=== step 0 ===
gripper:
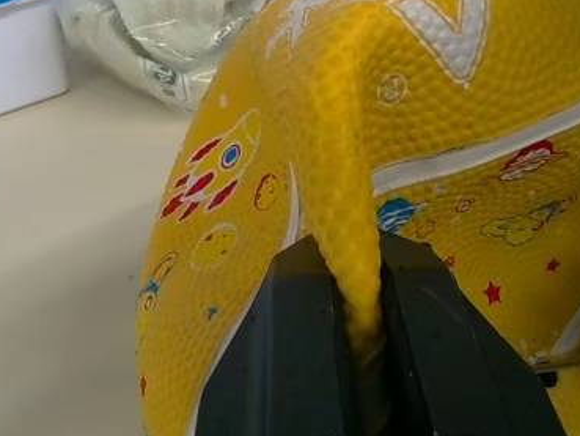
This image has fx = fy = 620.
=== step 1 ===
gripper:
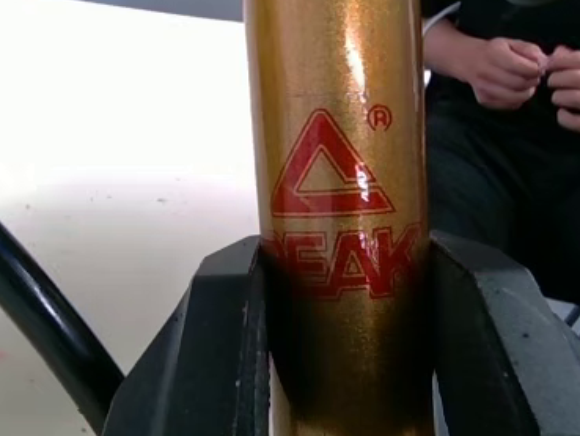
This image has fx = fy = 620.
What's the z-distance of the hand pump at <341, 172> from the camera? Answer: 0.08 m
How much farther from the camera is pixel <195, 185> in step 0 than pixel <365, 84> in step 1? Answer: 0.06 m
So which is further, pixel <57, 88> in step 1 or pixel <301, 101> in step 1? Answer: pixel <57, 88> in step 1
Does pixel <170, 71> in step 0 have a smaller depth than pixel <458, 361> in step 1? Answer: no
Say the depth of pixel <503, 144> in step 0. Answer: 0.11 m
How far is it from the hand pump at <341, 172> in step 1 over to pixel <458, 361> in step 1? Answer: 0.03 m
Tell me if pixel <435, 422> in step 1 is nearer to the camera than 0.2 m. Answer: yes
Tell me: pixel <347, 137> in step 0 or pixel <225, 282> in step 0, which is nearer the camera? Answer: pixel <347, 137> in step 0
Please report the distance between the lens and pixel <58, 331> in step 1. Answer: 0.09 m
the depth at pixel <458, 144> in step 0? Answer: 0.11 m
